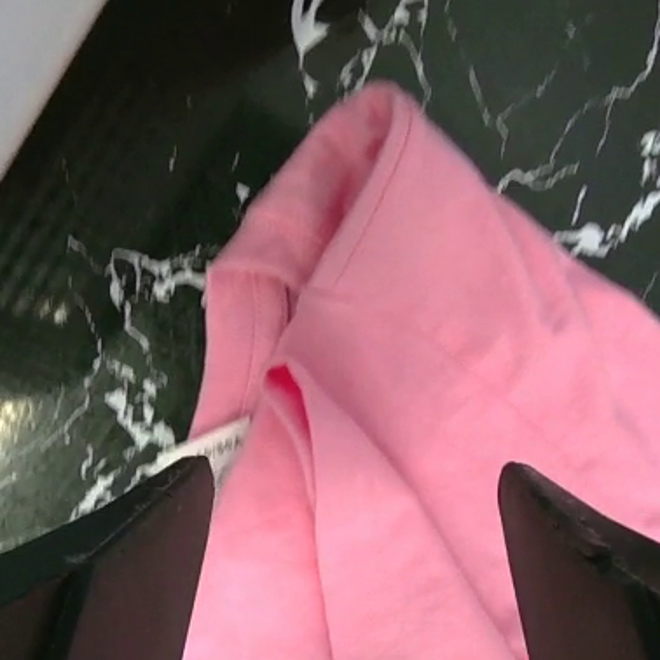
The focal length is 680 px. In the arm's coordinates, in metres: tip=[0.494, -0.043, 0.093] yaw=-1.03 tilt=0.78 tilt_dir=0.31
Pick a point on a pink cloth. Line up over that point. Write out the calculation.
Pink cloth: pixel (409, 341)
Where the gripper would land: (311, 434)
Offset right in the picture ≈ 0.031 m
Offset up in the picture ≈ 0.029 m
Picture right, in the arm's axes = (cos(yaw), sin(yaw)) = (cos(-1.03), sin(-1.03)) = (0.515, -0.857)
Picture up, in the arm's axes = (-sin(yaw), cos(yaw)) = (0.857, 0.515)
Move = offset right × picture right + offset up × picture up = 0.031 × (0.515, -0.857) + 0.029 × (0.857, 0.515) = (0.041, -0.012) m
Target = tip + move = (0.494, -0.043) + (0.041, -0.012) = (0.535, -0.055) m
Distance to move = √(0.041² + (-0.012)²) = 0.043 m
Lined up already (within 0.02 m)? 0.043 ≥ 0.02, so no
